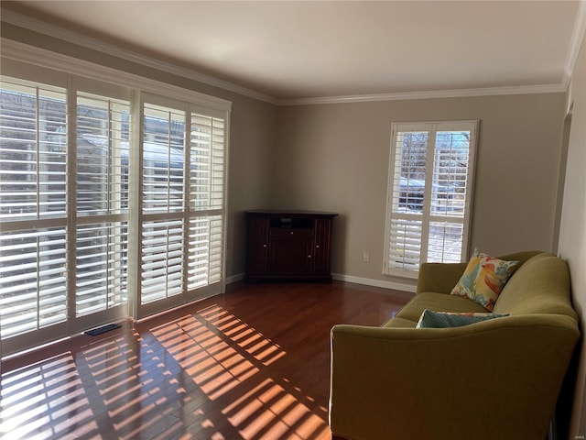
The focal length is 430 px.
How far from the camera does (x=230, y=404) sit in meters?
2.58

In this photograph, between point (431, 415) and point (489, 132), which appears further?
point (489, 132)

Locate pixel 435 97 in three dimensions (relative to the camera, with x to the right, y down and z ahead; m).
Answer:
(1.65, -1.42, 5.04)

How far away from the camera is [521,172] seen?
15.3 feet

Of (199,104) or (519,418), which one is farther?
(199,104)

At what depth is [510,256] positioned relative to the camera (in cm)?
352

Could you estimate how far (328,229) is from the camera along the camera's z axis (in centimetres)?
552

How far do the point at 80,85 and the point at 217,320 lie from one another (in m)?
2.30

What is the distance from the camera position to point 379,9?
2676 millimetres

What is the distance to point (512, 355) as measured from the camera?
1.71m

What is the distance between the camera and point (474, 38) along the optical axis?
10.3ft

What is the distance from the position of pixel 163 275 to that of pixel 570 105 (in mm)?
3876

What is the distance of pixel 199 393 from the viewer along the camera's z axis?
2.69m

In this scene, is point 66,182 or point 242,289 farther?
point 242,289

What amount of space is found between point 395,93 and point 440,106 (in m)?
0.56

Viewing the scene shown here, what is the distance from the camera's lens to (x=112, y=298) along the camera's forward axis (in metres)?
3.81

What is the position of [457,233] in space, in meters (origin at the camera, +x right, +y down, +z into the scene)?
(1.89, 0.15, 4.98)

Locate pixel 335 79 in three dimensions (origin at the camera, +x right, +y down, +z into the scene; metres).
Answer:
(0.45, -1.50, 4.62)

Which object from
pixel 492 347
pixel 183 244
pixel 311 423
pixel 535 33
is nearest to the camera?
pixel 492 347

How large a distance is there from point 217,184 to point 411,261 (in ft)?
8.20

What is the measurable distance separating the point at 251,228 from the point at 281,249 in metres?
0.46

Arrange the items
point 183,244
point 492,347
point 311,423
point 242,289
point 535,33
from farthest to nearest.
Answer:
point 242,289
point 183,244
point 535,33
point 311,423
point 492,347

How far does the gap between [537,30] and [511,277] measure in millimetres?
1711
